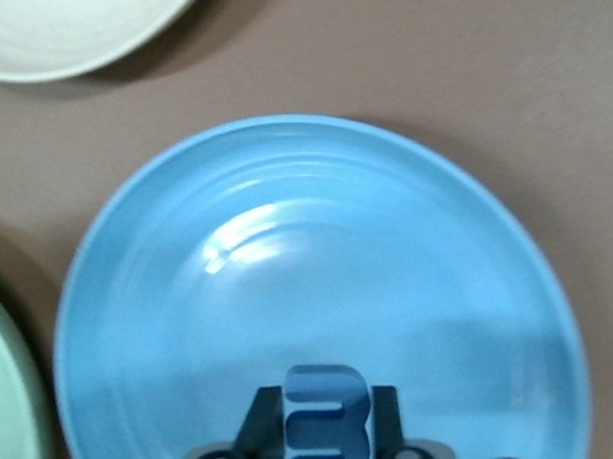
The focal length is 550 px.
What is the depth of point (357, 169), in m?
0.198
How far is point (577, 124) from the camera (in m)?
0.194
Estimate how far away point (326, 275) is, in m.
0.210
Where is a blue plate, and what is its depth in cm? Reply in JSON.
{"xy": [279, 244], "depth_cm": 21.2}
